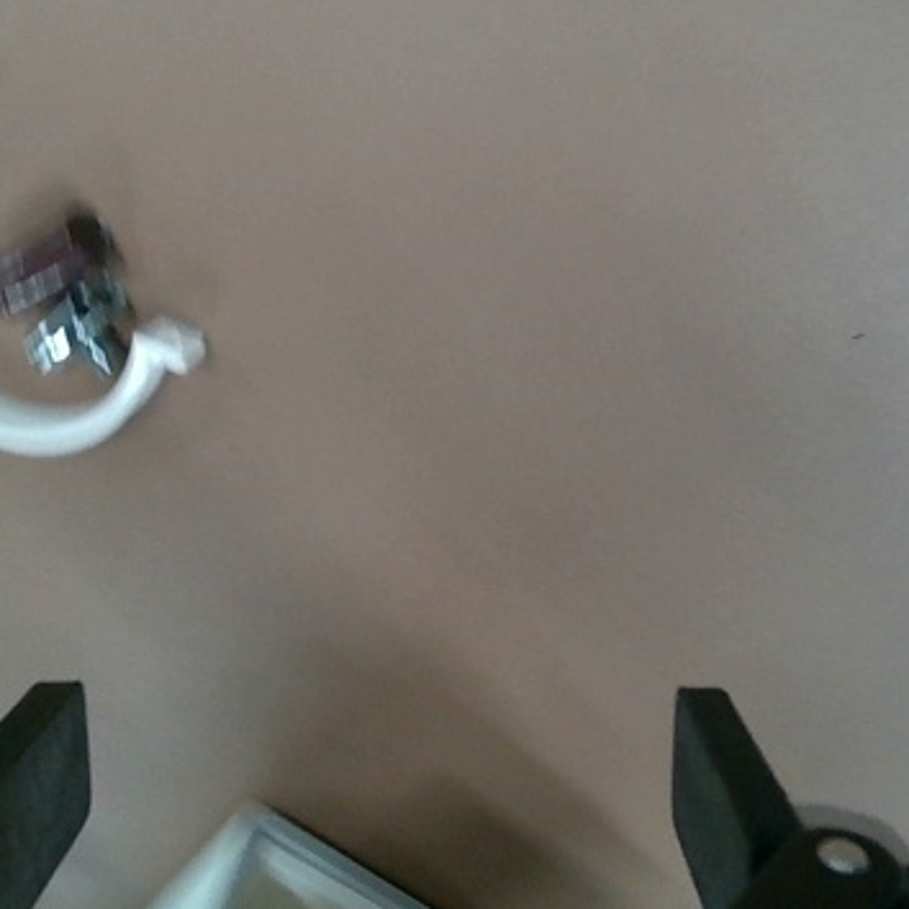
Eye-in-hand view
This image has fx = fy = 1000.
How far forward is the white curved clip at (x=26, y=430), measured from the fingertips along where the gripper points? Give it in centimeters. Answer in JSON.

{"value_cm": 35.5}

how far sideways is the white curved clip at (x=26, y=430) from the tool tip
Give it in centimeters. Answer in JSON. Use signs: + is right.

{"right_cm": -20.7}

